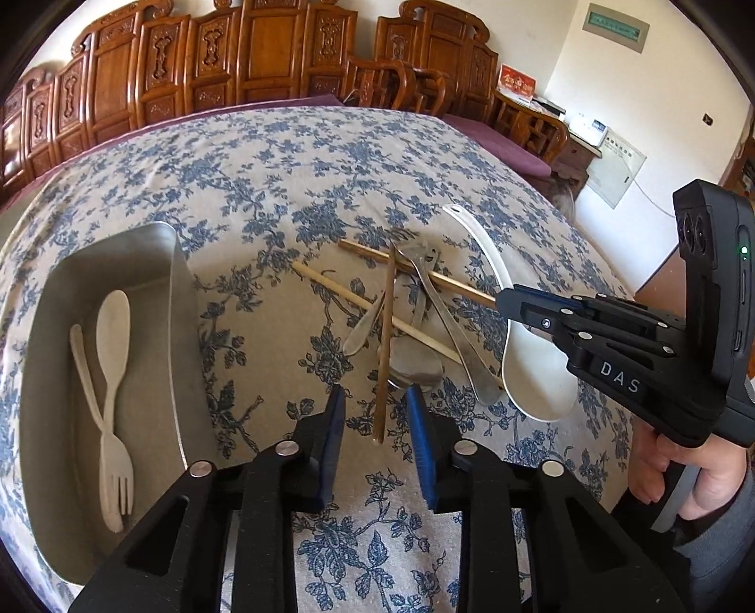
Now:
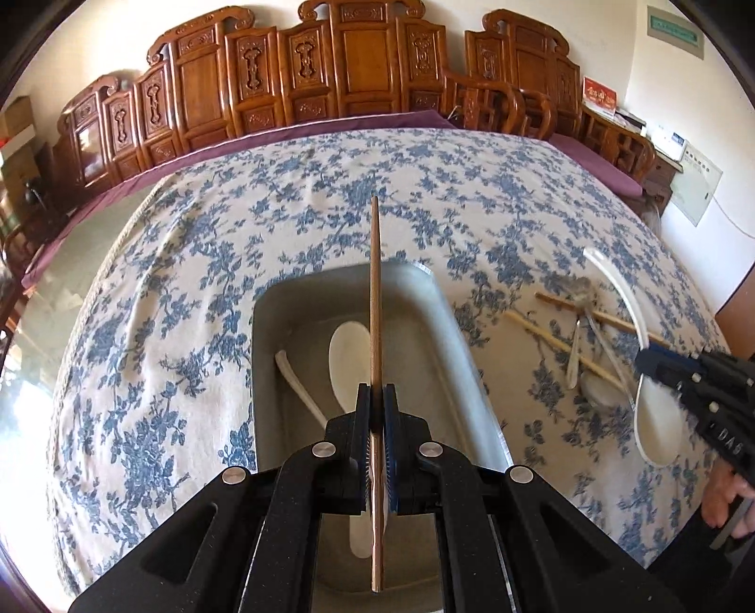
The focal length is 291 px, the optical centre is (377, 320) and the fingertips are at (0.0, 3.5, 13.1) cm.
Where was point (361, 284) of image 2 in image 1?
[131, 252]
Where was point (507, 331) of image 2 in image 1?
[288, 293]
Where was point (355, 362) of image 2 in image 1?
[120, 331]
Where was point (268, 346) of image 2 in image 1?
[61, 319]
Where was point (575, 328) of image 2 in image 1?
[389, 287]
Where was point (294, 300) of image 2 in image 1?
[86, 276]
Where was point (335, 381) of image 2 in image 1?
[100, 351]
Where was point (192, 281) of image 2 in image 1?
[44, 270]
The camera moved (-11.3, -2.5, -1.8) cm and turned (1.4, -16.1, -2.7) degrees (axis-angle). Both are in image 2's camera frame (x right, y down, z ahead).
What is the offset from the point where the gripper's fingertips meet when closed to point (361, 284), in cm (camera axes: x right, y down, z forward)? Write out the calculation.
In image 1: (131, 252)
Lens distortion: too large to triangulate
Depth by eye ~ 20.7 cm
Right of the camera = (x - centre x) * depth / focal length = (361 - 377) * 20.7 / 291 = -1.1 cm
Down from the camera = (y - centre y) * depth / focal length = (284 - 320) * 20.7 / 291 = -2.6 cm
From the fingertips = (right, down, depth) - fingertips = (-1.1, -2.6, 20.7) - (0.0, 3.5, 13.1) = (-1.1, -6.1, 7.6) cm
Between the fingers? no
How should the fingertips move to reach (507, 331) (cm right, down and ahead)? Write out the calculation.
In image 1: (288, 293)
Lens distortion: too large to triangulate
Depth by eye ~ 22.6 cm
Right of the camera ~ 10.9 cm
Down from the camera ~ 0.9 cm
From the fingertips = (right, down, depth) - fingertips = (10.9, 0.9, 22.6) - (0.0, 3.5, 13.1) = (10.9, -2.6, 9.5) cm
Between the fingers? no
